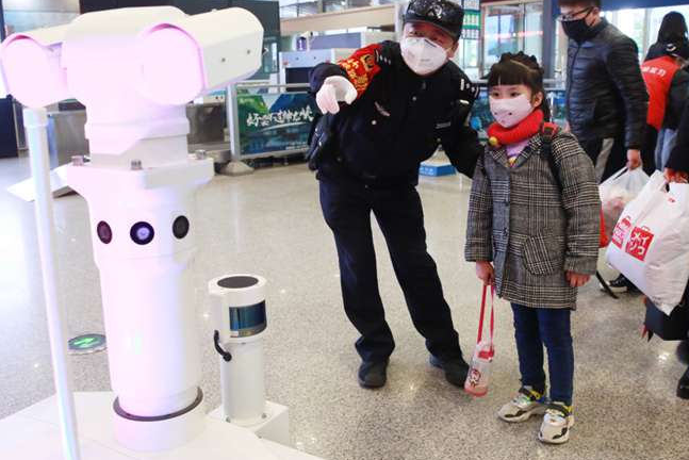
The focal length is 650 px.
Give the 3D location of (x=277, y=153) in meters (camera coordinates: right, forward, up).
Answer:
(-0.83, 8.04, 0.95)

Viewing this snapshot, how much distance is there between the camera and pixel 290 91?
332 inches

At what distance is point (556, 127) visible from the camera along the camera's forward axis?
1.88 m

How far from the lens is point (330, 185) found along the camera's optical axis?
2.19 metres

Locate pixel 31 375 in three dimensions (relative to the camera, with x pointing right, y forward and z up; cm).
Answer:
(-120, 252, -56)

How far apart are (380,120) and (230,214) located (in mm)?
3410

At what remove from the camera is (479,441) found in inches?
78.4

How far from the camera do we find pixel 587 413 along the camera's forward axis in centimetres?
214

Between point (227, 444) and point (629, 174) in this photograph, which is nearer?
point (227, 444)

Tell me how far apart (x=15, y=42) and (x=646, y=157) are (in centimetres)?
345

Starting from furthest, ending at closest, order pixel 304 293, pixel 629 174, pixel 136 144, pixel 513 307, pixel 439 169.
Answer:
pixel 439 169 → pixel 304 293 → pixel 629 174 → pixel 513 307 → pixel 136 144

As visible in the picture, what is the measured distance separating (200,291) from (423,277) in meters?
1.60

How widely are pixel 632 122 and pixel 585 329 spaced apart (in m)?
0.94

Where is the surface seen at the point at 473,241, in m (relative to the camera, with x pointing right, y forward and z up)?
(0.41, 2.05, -0.03)

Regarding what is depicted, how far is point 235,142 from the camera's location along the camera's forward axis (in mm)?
7624

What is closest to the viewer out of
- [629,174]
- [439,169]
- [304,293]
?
[629,174]

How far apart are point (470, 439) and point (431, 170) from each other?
200 inches

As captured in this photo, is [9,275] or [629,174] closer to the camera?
[629,174]

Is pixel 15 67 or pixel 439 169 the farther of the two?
pixel 439 169

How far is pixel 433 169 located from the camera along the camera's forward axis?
22.5 feet

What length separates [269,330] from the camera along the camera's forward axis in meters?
2.86

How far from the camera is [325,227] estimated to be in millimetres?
4719

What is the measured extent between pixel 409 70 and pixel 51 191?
1.45 m
